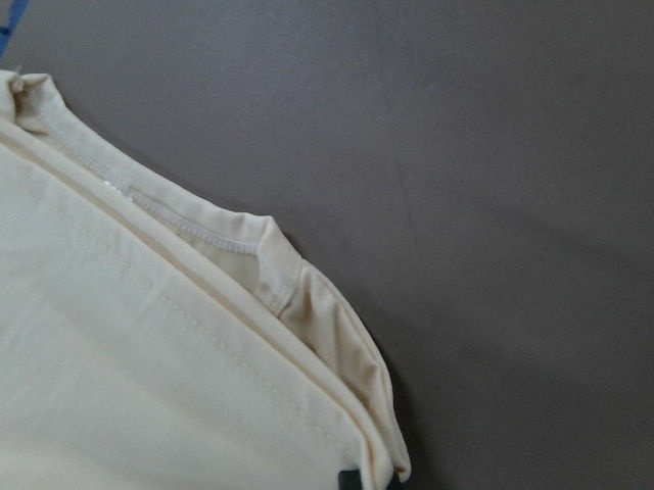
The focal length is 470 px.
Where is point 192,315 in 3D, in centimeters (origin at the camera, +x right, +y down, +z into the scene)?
(-5.6, 3.0, 19.5)

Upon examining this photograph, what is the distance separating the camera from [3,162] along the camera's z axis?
23.1 cm

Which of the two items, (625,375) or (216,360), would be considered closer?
(625,375)

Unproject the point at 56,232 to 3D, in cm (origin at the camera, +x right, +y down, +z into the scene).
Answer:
(-12.6, -0.5, 21.9)

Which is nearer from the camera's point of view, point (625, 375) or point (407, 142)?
point (625, 375)

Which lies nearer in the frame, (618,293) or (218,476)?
(618,293)

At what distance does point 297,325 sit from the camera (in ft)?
0.604

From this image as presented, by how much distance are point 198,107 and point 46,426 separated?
0.163 m

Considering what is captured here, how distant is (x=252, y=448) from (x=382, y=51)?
164 millimetres

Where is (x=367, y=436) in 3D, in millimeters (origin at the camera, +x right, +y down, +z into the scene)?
(14, 68, 166)

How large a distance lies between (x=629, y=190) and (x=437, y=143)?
0.065 meters

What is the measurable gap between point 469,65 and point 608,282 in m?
0.090

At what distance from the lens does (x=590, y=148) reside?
160mm

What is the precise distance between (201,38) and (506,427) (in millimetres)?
201

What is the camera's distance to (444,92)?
17.7 centimetres

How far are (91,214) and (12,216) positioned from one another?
0.052 metres

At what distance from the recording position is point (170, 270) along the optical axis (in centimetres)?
19.9

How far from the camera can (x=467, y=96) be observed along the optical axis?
17.4 centimetres

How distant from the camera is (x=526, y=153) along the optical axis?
0.167 m

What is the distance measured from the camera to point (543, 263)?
0.531ft

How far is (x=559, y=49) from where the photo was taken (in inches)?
6.52
